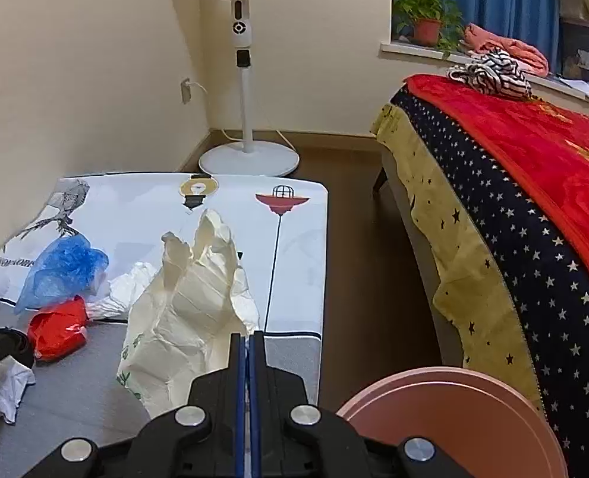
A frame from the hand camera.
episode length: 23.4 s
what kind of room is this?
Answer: It looks like a bedroom, with a covered table beside a bed.
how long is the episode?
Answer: 23.4 s
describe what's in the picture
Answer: A black gripper points at a crumpled cream bag on a covered table with other crumpled items, with a pink basin and a bed with a red cover on the right.
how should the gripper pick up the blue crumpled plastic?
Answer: pinch it gently from above
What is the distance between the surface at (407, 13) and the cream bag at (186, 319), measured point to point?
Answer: approx. 68.8 in
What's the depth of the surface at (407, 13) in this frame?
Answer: approx. 54.9 in
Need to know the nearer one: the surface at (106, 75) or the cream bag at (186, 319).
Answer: the cream bag at (186, 319)
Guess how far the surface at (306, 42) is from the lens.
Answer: approx. 52.5 in
